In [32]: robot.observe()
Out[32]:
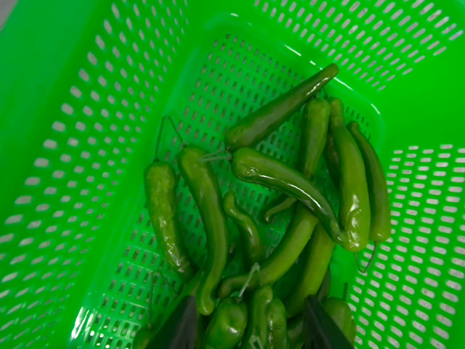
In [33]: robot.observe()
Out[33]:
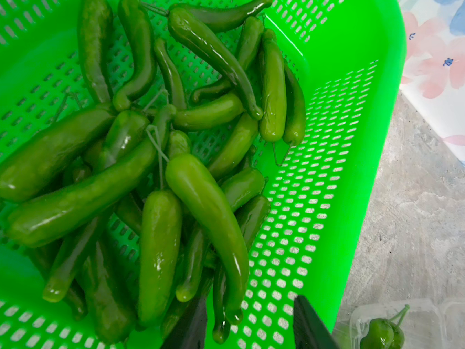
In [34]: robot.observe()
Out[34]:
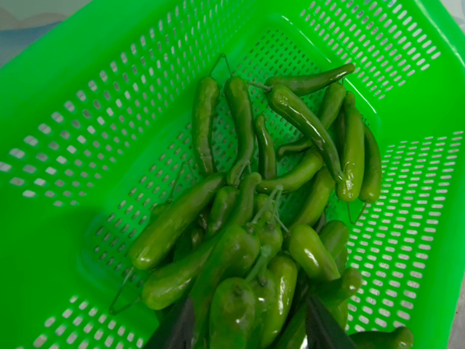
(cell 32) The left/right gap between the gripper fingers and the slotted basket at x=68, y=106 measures 7.6 cm left.
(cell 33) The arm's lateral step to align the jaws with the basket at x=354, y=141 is 7.7 cm right.
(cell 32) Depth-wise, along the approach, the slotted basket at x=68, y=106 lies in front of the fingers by 3.6 cm.
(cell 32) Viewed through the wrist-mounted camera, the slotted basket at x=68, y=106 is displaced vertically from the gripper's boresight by 6.8 cm up.
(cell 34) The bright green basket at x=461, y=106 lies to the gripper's right.
